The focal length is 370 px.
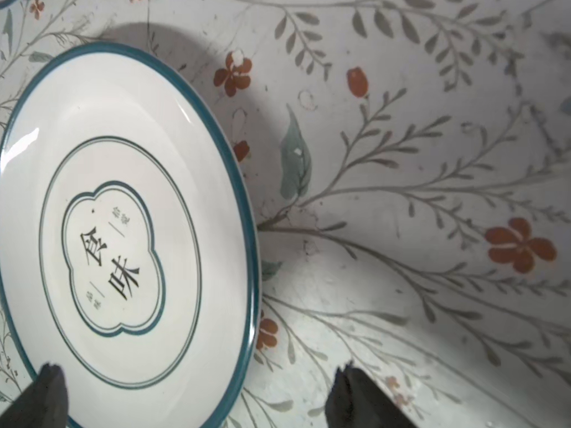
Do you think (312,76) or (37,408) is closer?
(37,408)

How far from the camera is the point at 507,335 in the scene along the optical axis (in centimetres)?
12.3

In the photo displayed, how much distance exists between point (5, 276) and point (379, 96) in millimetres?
222

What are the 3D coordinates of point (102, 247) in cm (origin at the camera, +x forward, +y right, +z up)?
(17.6, -9.4, -1.6)

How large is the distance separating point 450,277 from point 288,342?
60 mm

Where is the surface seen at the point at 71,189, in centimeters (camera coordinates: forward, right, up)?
(18.3, -11.7, 1.2)

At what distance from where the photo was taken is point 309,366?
14.6 centimetres

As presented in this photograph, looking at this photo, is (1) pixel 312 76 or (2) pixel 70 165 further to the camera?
(2) pixel 70 165

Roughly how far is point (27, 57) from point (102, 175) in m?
0.099

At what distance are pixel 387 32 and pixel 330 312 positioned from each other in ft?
0.294

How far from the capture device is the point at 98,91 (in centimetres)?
15.7

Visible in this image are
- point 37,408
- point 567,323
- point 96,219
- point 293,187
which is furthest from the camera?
point 96,219

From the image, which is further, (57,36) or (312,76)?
(57,36)

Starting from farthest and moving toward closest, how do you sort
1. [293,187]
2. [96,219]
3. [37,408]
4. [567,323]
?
[96,219] > [293,187] > [567,323] > [37,408]

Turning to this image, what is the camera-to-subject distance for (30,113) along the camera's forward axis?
0.570ft

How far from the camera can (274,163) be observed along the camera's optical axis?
142 mm

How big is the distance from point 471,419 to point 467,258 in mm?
45

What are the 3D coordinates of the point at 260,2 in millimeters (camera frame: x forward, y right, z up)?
(136, -10, 75)

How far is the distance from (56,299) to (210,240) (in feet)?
0.388

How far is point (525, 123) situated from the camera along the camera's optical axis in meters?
0.114

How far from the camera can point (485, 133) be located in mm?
118

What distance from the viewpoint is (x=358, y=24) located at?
0.410 ft

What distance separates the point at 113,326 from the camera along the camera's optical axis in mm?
179
